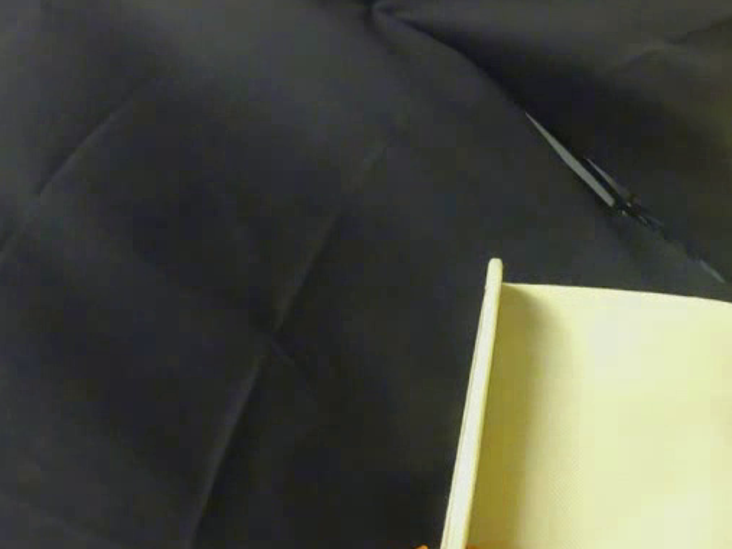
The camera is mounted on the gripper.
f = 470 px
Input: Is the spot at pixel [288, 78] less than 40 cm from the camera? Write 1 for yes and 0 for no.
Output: 0
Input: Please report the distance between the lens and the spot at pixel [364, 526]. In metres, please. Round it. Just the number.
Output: 0.54
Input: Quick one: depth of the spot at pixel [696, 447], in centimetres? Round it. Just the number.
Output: 16
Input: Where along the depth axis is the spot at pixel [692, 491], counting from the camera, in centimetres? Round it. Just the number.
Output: 15
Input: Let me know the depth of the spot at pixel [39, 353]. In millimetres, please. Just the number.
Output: 473
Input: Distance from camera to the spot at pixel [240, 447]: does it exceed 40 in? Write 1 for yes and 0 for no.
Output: 0
